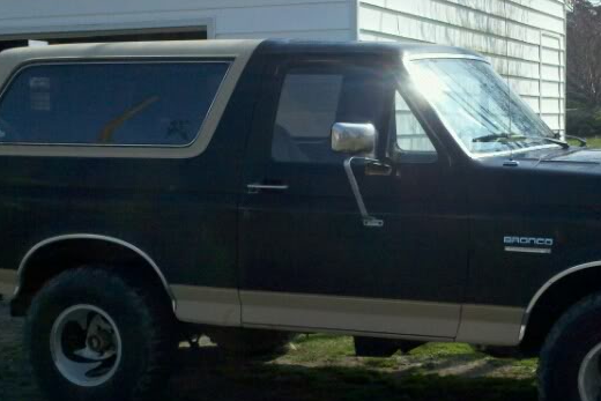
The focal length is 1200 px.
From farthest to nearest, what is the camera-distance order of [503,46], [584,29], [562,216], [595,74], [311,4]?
[595,74]
[584,29]
[503,46]
[311,4]
[562,216]

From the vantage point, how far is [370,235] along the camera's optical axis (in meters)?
6.14

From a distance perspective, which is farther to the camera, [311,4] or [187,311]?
[311,4]

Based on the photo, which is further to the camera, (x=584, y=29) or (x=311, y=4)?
(x=584, y=29)

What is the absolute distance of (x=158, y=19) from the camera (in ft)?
33.2

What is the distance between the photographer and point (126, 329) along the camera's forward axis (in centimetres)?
673

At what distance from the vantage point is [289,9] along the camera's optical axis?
9.51 m

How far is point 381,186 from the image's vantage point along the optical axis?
20.1 feet

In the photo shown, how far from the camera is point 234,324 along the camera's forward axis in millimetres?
6561

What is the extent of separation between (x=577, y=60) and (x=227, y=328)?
28132mm

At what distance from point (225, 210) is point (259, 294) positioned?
0.48 metres

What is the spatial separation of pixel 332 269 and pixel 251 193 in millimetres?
620

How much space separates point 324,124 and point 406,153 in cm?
54

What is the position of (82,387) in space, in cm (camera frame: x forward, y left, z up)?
(687, 123, -106)

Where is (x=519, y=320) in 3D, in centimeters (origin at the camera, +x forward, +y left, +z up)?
(586, -108, -60)

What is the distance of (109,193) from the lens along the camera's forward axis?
681 cm

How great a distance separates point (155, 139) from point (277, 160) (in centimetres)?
79

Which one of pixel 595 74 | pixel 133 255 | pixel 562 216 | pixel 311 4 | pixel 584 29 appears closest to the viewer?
pixel 562 216

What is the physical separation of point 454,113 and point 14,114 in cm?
272

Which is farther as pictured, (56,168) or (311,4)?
(311,4)

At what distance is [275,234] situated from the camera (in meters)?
6.38

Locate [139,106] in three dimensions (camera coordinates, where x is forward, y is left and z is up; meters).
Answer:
(6.94, 0.92, 0.54)

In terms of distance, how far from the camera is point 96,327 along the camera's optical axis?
700 centimetres
